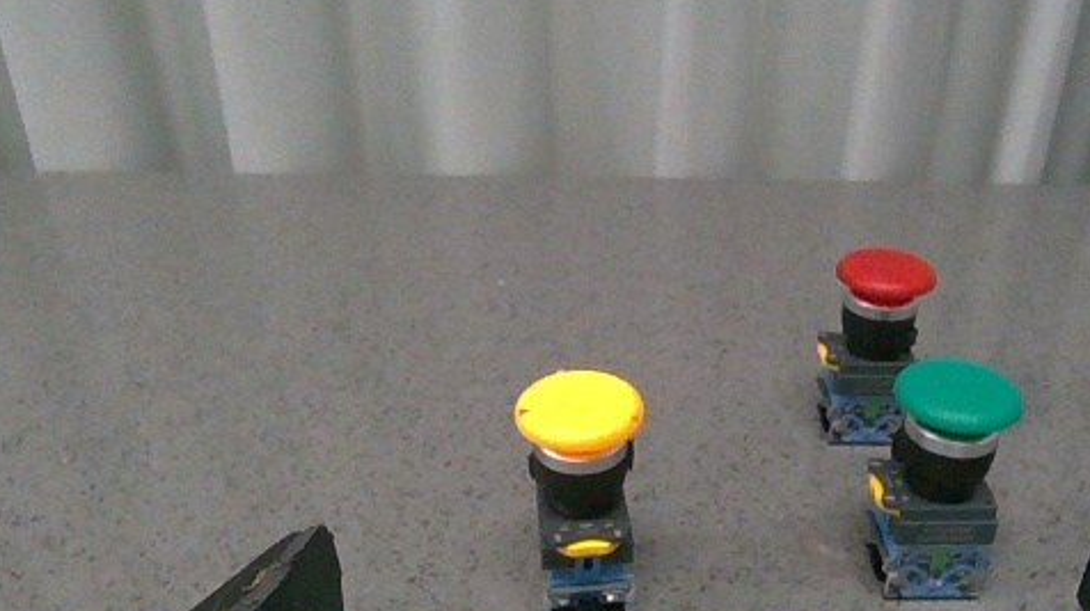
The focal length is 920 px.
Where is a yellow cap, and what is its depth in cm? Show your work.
Location: (578, 413)
Endpoints: (514, 414), (644, 414)
Size in the image = 644 - 514 = 130 px
True size: about 3.9 cm
Distance = focal length * true size / size in the image = 920 * 3.9 / 130 = 27.6 cm
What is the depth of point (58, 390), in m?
0.415
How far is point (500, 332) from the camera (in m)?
0.466
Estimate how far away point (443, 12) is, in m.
0.622
